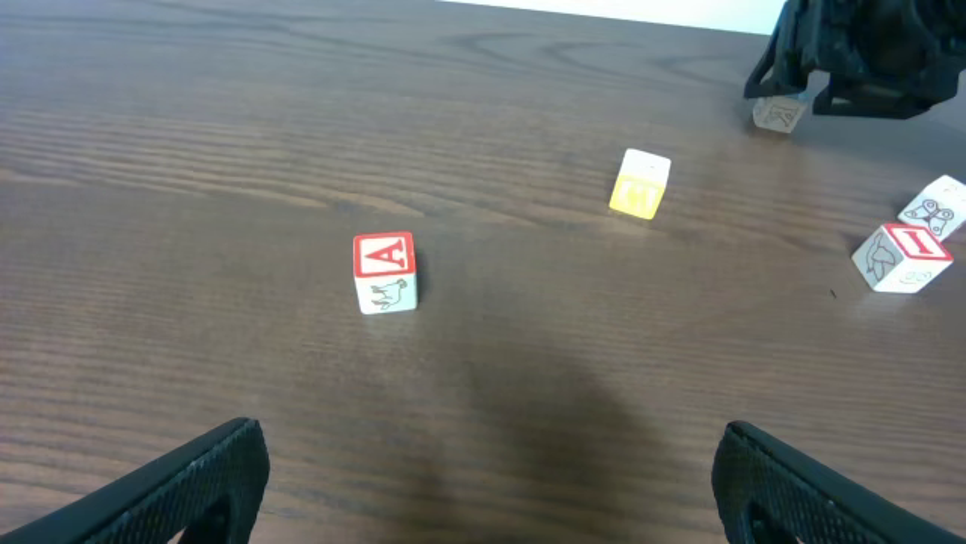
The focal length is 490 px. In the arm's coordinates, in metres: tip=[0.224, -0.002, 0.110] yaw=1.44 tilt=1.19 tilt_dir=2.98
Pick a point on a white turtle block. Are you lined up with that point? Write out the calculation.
White turtle block: at (776, 114)
Where the gripper would land if lowered straight down: below the picture
Gap right in the picture: about 0.248 m
Gap up in the picture: about 0.331 m
Picture right, in the arm's axes = (cos(yaw), sin(yaw)) = (cos(1.44), sin(1.44)) = (0.130, 0.991)
Picture up, in the arm's axes = (-sin(yaw), cos(yaw)) = (-0.991, 0.130)
Move = gap right * picture right + gap up * picture up = 0.248 * (0.130, 0.991) + 0.331 * (-0.991, 0.130) = (-0.296, 0.289) m
Goal = tip + move = (0.224, -0.002) + (-0.296, 0.289) = (-0.072, 0.287) m
Length of the move = sqrt((-0.296)^2 + 0.289^2) = 0.414 m
Lined up (within 0.02 m)? 0.414 >= 0.02, so no
